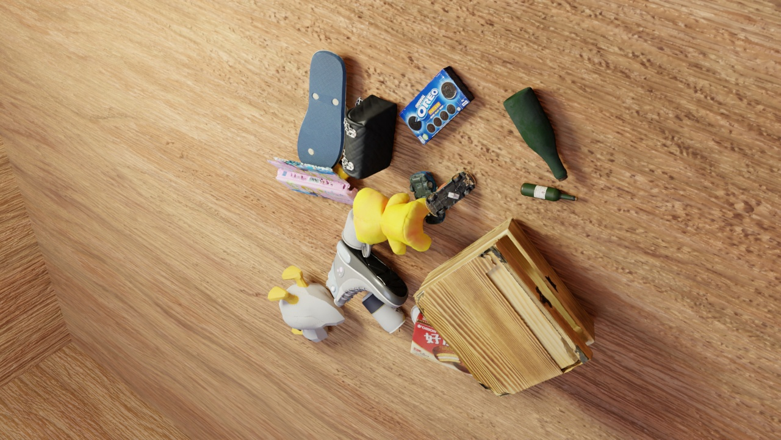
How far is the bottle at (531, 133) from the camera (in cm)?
98.0
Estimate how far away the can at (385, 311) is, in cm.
143.8
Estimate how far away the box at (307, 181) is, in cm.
131.3
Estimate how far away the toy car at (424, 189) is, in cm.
119.1
